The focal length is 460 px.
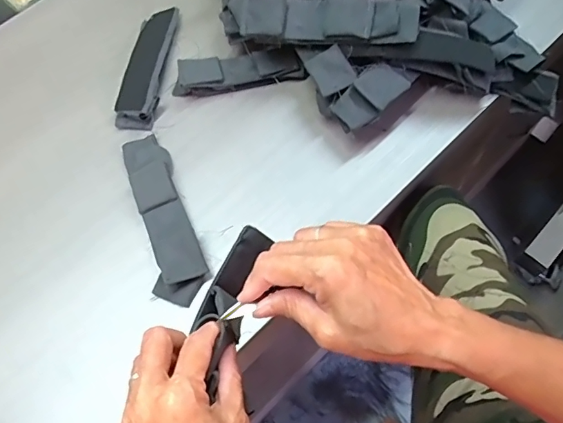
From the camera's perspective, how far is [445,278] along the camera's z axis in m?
0.509

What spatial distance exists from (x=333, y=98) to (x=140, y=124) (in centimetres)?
24.3

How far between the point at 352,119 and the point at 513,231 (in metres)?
0.868

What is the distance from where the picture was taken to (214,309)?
0.325m

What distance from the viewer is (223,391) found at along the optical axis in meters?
0.299

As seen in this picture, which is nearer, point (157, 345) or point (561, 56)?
point (157, 345)

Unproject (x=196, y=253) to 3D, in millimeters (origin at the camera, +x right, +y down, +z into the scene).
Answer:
(-90, 45, 485)

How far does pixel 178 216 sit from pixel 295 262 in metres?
0.265

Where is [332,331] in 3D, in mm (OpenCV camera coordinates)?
(31, 73, 279)

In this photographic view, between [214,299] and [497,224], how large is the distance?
1.066m

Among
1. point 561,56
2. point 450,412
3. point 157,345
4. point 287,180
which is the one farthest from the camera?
point 561,56

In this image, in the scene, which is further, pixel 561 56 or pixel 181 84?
pixel 561 56

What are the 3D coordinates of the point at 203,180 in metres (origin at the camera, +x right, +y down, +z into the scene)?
(-0.092, -0.037, 0.545)

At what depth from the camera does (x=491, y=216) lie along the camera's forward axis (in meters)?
1.194

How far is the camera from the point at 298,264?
0.904 ft

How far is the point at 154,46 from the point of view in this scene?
0.604 m

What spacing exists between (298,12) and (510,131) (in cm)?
66.9

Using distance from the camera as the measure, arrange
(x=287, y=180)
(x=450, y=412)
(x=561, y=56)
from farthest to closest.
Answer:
(x=561, y=56) → (x=287, y=180) → (x=450, y=412)

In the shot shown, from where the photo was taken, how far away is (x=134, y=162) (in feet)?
1.780

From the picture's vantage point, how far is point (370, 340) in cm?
27.1

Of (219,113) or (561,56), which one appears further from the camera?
(561,56)

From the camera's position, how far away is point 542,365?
0.941 ft

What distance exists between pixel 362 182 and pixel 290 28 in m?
0.195
